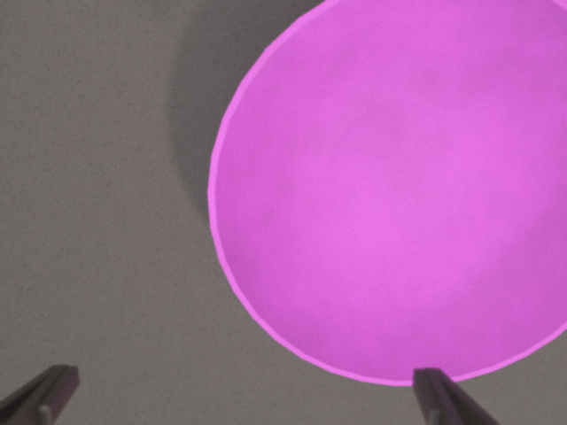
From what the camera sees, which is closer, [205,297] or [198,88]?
[198,88]

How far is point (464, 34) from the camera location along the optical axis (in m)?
0.233

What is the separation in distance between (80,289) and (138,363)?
6.4 cm

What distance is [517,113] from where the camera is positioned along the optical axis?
0.833 ft

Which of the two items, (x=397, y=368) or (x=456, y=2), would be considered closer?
(x=456, y=2)

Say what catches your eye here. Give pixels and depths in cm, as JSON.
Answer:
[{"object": "bowl", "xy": [401, 186], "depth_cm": 27.9}]

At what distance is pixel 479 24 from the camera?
22.5 cm

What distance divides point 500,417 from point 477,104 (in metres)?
0.217

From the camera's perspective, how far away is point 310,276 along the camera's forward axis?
0.915 ft

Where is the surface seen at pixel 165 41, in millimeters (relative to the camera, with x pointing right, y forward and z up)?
(-62, 259, 90)

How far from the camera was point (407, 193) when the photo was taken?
0.921 feet

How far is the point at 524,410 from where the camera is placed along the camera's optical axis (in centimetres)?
33.6

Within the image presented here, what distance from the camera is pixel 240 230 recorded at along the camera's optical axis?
0.249m

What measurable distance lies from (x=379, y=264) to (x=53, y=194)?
0.196 meters

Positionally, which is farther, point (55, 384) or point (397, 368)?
point (397, 368)

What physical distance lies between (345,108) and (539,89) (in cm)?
9.5

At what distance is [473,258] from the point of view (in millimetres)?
283

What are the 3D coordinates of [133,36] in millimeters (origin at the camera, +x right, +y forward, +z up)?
(-79, 258, 92)
